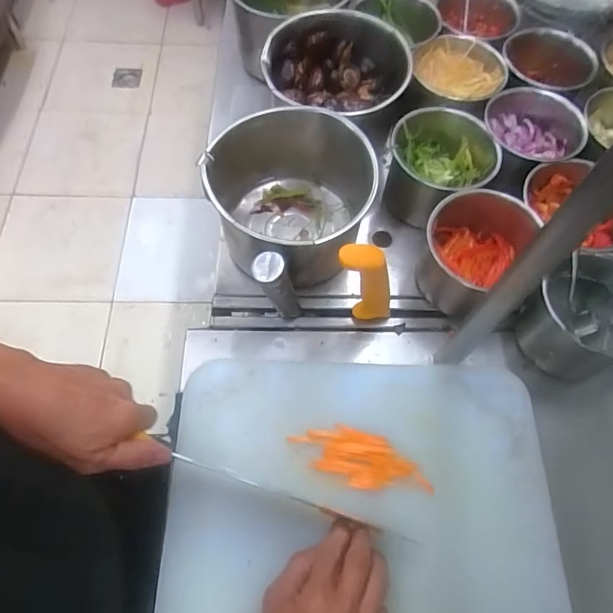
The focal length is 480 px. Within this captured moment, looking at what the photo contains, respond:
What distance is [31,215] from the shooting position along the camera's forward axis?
4.875 feet

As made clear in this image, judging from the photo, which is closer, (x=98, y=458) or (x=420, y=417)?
(x=98, y=458)

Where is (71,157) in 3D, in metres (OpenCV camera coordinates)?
(-0.781, -0.494, 1.583)

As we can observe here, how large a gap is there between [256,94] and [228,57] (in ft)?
0.213

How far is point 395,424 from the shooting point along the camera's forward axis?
47.4 cm

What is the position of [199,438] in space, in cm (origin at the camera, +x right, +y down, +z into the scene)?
(-10.1, 12.4, 44.9)

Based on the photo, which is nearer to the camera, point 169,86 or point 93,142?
point 93,142

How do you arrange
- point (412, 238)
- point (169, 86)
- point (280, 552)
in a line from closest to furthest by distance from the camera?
point (280, 552)
point (412, 238)
point (169, 86)

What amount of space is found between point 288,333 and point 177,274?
98.6 centimetres

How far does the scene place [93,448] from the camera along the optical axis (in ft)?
1.134

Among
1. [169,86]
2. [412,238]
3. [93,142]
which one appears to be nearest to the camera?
[412,238]

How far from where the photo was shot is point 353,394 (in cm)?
48.3

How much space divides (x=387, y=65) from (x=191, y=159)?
1.015 m

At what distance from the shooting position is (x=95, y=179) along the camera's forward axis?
1.560 meters

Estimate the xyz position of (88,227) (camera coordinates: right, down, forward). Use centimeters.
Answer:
(-69.0, -25.1, 150.7)

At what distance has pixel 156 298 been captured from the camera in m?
1.399

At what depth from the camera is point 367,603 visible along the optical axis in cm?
35.5

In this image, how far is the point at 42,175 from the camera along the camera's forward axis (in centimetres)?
155.3

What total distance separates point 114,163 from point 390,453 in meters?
1.464

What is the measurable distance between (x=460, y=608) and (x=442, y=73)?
60.7cm

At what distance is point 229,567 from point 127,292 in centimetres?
113.8

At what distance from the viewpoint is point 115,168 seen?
5.128ft

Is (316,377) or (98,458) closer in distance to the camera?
(98,458)
